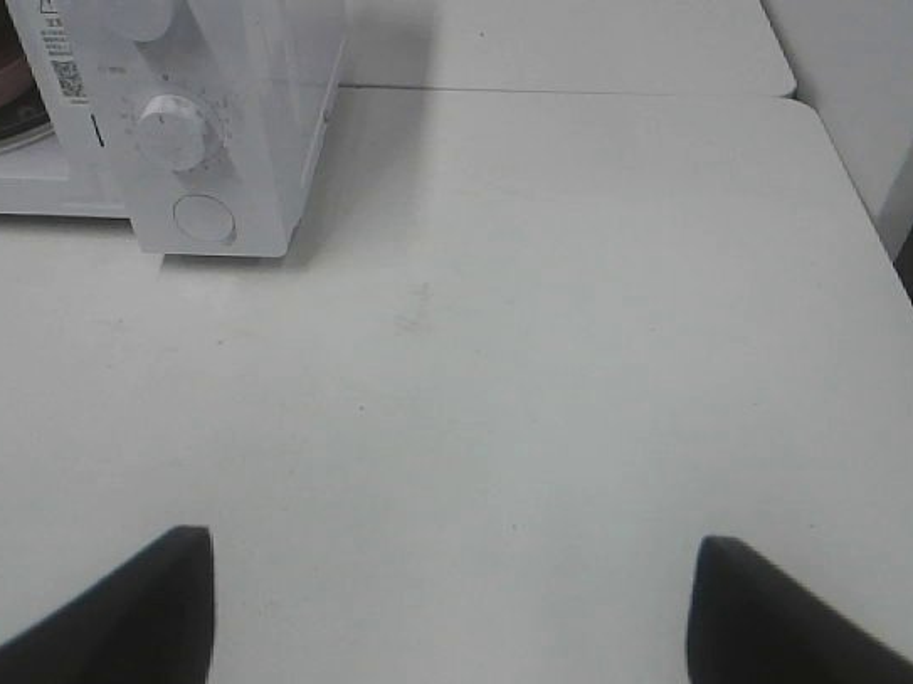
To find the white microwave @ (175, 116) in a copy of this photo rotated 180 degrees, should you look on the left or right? Right
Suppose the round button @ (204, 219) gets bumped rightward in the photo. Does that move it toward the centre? Yes
